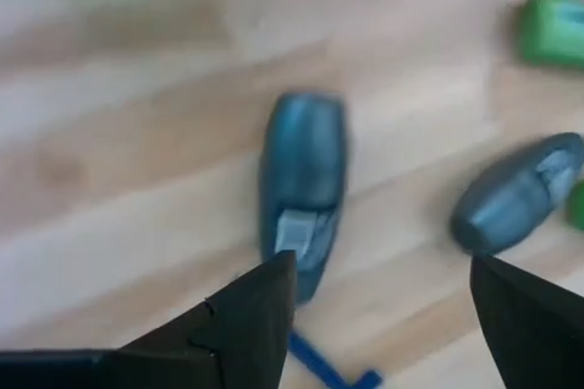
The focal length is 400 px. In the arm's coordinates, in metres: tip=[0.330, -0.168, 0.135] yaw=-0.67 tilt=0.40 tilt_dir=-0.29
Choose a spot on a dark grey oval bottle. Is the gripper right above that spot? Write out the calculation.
Dark grey oval bottle: at (301, 185)
Spot straight below the gripper: (304, 205)
Offset right in the image ≈ -0.001 m
Offset up in the image ≈ 0.009 m
Image right, in the arm's axes = (cos(yaw), sin(yaw)) = (cos(-0.67), sin(-0.67)) = (0.784, -0.621)
Image up, in the arm's axes = (-sin(yaw), cos(yaw)) = (0.621, 0.784)
Move = offset right × image right + offset up × image up = -0.001 × (0.784, -0.621) + 0.009 × (0.621, 0.784) = (0.005, 0.008) m
Goal = tip + move = (0.330, -0.168) + (0.005, 0.008) = (0.335, -0.160) m
Distance to move = √(0.005² + 0.008²) = 0.009 m
Lined up (within 0.02 m)? 0.009 < 0.02, so yes
